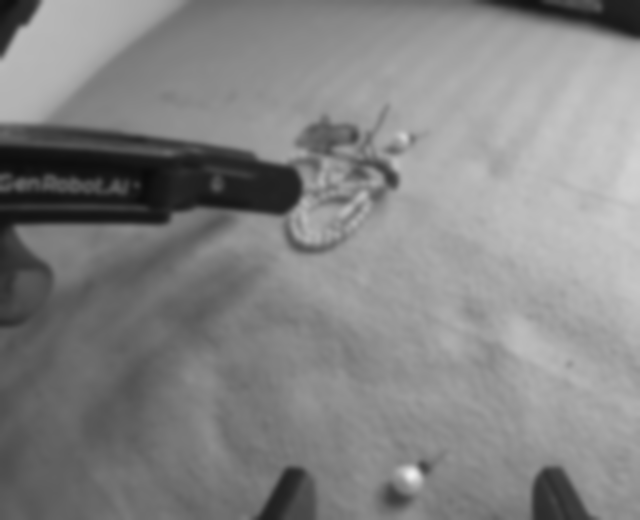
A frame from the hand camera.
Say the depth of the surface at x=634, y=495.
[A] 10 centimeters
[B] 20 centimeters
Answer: [A]
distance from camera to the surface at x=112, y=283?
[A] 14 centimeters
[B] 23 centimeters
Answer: [B]
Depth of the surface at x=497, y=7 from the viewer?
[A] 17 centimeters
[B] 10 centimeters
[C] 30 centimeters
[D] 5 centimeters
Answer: [C]
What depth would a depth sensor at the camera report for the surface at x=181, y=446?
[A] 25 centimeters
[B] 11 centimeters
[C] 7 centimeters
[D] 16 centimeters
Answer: [D]
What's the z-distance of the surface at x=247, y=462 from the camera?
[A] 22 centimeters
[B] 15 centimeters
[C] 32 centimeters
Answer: [B]
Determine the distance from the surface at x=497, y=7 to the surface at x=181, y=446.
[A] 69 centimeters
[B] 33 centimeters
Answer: [B]
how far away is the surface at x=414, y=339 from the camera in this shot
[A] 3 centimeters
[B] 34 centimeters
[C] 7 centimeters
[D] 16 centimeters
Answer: [D]
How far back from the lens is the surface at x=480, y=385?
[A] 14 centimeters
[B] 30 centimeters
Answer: [A]
